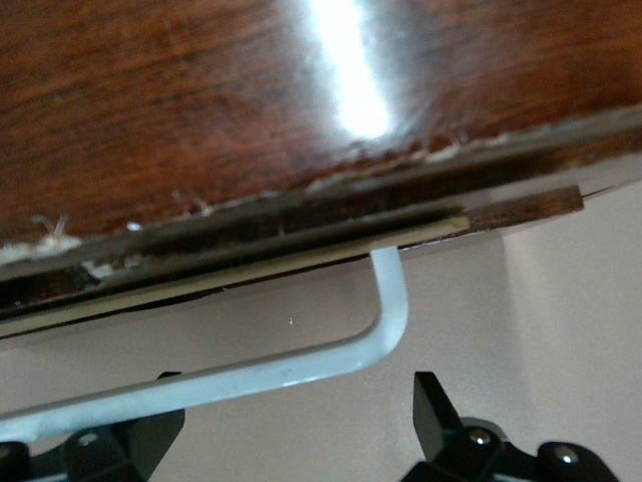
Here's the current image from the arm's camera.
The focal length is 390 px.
Okay, how far behind point x=251, y=69 does point x=293, y=468 sit? (Unit: millimetres) Return JSON. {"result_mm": 194}
Tell me the distance between the camera and point x=578, y=419. (Unit: millimetres) Return JSON. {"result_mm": 238}
How far off is point x=55, y=349 from point x=578, y=332? (Unit: millimetres) Return JSON. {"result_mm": 347}
Checking: how far is point x=55, y=349 from my camera right now? (Unit: millimetres) Return JSON. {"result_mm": 266}
From the camera, how far is point x=522, y=260? (Unit: millimetres) Return JSON. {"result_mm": 251}
